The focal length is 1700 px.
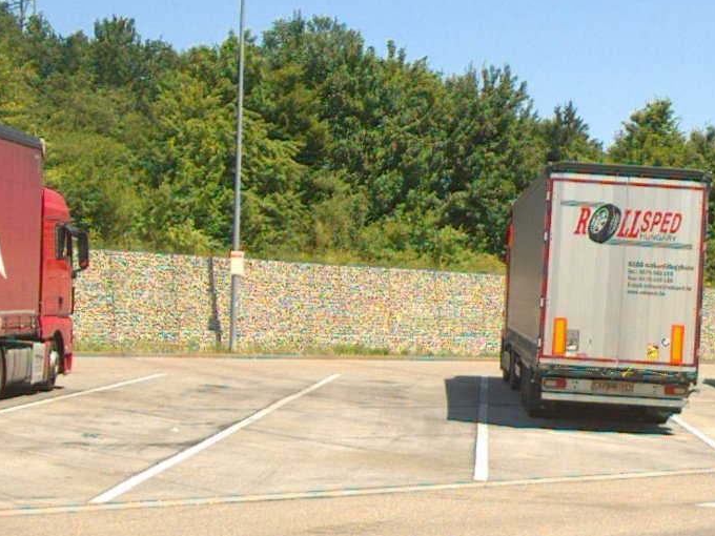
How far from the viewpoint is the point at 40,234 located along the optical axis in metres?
28.7

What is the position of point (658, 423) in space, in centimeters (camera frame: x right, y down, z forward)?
(515, 253, 2874)

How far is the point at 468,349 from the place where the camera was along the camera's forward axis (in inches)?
2169

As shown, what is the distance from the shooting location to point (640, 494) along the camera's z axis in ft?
56.0

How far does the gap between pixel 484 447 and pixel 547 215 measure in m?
4.79

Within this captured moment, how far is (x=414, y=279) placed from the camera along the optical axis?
54.1 metres

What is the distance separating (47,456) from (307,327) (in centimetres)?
3158

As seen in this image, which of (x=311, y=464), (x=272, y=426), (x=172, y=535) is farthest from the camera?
(x=272, y=426)

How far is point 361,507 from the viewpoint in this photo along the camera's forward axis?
1558 centimetres

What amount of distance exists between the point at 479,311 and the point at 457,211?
19.5 feet

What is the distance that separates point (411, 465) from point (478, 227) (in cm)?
3931

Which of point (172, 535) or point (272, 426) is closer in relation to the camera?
point (172, 535)

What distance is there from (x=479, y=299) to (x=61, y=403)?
29.8 meters

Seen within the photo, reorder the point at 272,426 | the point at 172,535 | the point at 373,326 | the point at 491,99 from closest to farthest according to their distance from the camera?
the point at 172,535 < the point at 272,426 < the point at 373,326 < the point at 491,99

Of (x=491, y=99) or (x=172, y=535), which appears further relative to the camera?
(x=491, y=99)

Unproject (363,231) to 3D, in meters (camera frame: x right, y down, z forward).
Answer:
(0.20, -1.11, 55.75)

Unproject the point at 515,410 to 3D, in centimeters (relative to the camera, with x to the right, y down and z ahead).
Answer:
(283, 242, 3014)

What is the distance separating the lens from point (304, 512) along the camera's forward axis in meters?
15.0

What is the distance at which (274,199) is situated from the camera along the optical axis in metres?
53.2

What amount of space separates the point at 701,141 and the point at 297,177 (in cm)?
2502

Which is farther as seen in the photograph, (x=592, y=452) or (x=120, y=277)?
(x=120, y=277)

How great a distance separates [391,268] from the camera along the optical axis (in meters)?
54.9

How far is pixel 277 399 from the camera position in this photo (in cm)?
3024
